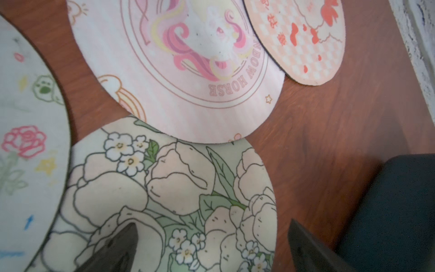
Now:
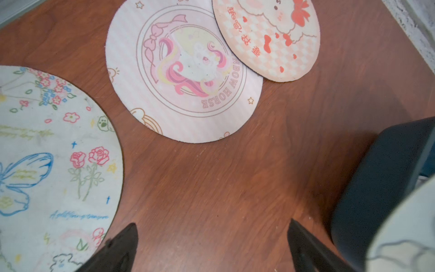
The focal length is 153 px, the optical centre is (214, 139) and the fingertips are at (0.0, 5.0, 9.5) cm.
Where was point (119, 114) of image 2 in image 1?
[78, 79]
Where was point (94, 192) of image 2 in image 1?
[3, 207]
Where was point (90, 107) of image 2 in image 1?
[23, 56]
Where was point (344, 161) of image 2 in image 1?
[352, 188]
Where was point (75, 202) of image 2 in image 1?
out of view
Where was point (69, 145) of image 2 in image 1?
out of view
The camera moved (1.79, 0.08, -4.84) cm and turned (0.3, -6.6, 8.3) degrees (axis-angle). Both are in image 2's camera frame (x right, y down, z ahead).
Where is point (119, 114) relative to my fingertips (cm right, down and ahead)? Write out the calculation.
Match in image 1: (78, 79)
Lens distortion: small
Without the rotation = (78, 79) rotated by (-0.3, 6.6, -8.3) degrees = (101, 102)
Disparity in x = 101 - 119 = -18 px
Pixels from centre = 101 - 214 = -113 px
Depth = (focal length * move right - pixels from centre * move ahead) / disparity = (153 * 1.79 - (-113) * (-4.84)) / (-18) = (273.87 - 546.92) / (-18) = -273.05 / (-18) = 15.2 cm
Right of the camera ≈ -9.4 cm
Down from the camera ≈ -2.3 cm
Offset = (right, down, depth) - fingertips = (-9.4, -2.3, 15.2) - (0.0, 5.0, 9.5) = (-9.4, -7.3, 5.7) cm
If I closed now, would that point be between the fingertips? no
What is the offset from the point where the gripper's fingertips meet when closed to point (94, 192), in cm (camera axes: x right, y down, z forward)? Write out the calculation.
Match in image 1: (3, 207)
Lens distortion: small
Without the rotation = (3, 207) rotated by (-0.3, 6.6, -8.3) degrees = (57, 224)
Disparity in x = 57 - 94 = -37 px
Pixels from centre = 57 - 214 = -157 px
Depth = (focal length * move right - pixels from centre * move ahead) / disparity = (153 * 1.79 - (-157) * (-4.84)) / (-37) = (273.87 - 759.88) / (-37) = -486.01 / (-37) = 13.1 cm
Right of the camera ≈ -10.3 cm
Down from the camera ≈ 4.3 cm
Offset = (right, down, depth) - fingertips = (-10.3, 4.3, 13.1) - (0.0, 5.0, 9.5) = (-10.3, -0.7, 3.6) cm
If I closed now, would that point be between the fingertips? no
